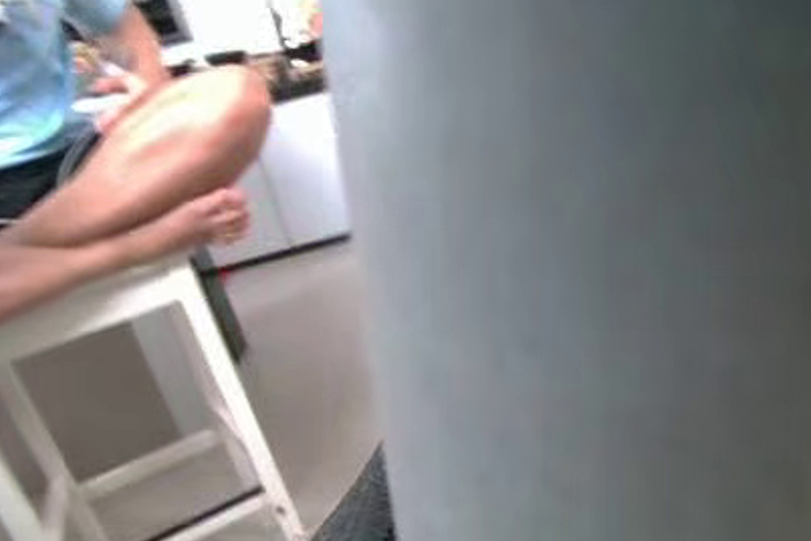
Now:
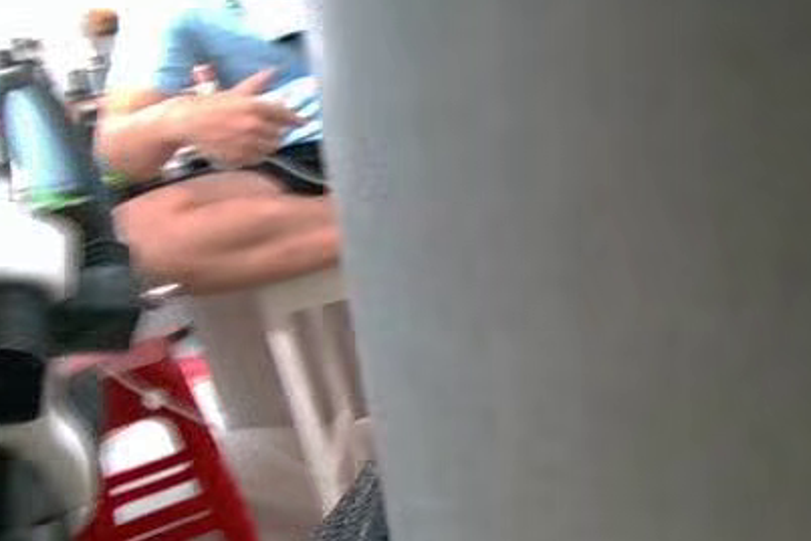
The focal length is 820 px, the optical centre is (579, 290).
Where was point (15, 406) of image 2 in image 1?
out of view
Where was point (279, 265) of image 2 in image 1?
out of view
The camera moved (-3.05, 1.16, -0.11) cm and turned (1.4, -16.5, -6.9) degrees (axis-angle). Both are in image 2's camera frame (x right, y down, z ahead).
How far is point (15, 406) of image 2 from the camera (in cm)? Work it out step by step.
Same point in image 1: out of view, so can't triangulate
Estimated depth: about 15.8 cm
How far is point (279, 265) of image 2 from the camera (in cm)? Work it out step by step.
Same point in image 1: out of view, so can't triangulate
Estimated depth: about 98.2 cm
